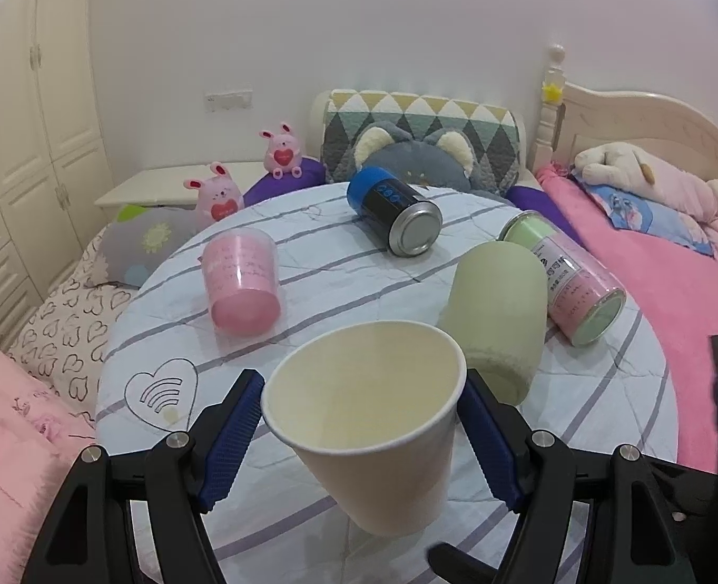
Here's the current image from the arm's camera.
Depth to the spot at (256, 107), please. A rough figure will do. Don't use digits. One hundred fourteen centimetres.
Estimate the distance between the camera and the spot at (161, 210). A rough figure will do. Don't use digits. One hundred centimetres.
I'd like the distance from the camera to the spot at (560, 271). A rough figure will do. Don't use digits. Twenty-three centimetres.
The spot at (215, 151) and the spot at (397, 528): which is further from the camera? The spot at (215, 151).
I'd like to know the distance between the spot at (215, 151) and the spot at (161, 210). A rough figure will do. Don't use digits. Forty-seven centimetres.
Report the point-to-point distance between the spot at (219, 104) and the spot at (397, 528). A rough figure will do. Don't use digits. One hundred fifty-two centimetres.
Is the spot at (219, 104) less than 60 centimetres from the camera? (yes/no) No.
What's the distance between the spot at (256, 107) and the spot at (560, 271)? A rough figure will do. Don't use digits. One hundred thirty-two centimetres.
